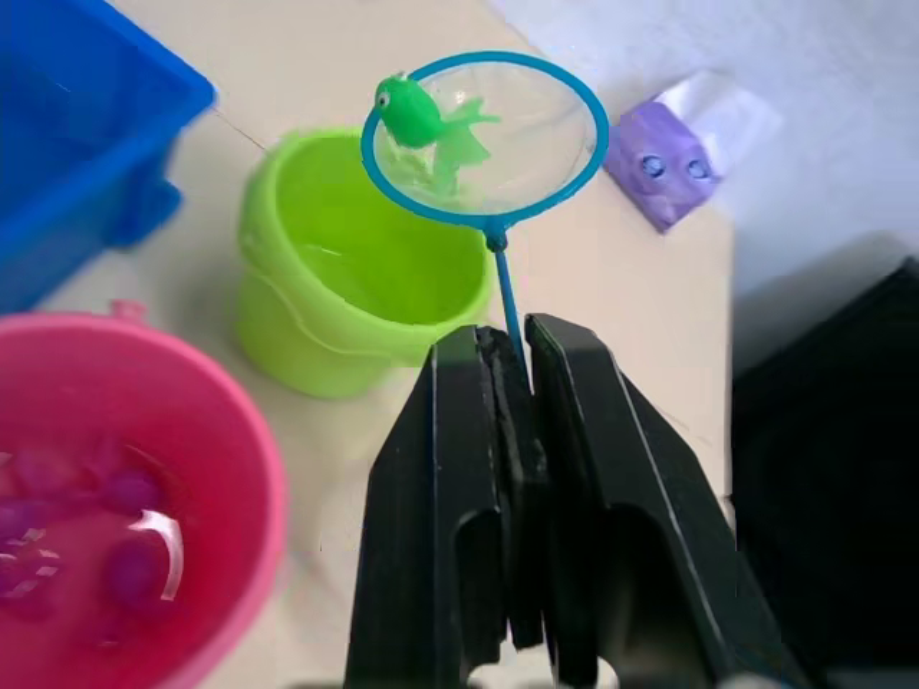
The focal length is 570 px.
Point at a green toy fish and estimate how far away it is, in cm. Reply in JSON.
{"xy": [409, 114], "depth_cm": 16.8}
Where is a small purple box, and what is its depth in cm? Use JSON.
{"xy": [658, 161], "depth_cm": 57.6}
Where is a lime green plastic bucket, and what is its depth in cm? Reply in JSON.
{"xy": [339, 259], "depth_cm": 29.7}
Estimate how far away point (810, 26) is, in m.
0.56
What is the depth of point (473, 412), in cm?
6.6
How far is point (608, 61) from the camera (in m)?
0.62
